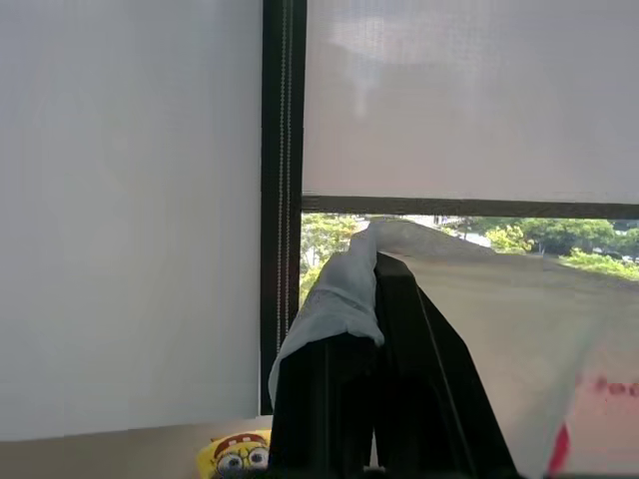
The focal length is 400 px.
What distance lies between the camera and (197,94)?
56.2cm

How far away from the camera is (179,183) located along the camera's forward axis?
1.917ft

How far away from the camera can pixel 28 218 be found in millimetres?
566

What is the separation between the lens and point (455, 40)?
2.052 feet

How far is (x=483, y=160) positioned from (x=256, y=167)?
0.379 meters

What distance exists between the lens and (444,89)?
63.6 centimetres

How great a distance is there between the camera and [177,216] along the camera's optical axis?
23.44 inches

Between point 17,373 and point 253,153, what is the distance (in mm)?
499

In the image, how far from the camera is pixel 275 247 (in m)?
0.606

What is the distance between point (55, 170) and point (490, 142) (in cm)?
66.9

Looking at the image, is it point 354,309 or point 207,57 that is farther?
point 207,57

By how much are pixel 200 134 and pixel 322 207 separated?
0.219m

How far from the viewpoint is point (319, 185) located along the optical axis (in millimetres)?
649

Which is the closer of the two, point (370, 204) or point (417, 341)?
point (417, 341)

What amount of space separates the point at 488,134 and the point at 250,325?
506 mm

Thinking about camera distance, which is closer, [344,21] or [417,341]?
[417,341]

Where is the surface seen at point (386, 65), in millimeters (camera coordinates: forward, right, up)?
(619, 102, 274)

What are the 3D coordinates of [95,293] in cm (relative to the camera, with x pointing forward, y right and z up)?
(60.5, -34.5, -8.2)

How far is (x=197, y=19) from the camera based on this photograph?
540 mm

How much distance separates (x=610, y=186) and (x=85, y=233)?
87.5cm

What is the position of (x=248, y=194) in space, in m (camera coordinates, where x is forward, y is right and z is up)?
(0.605, -0.111, 0.070)
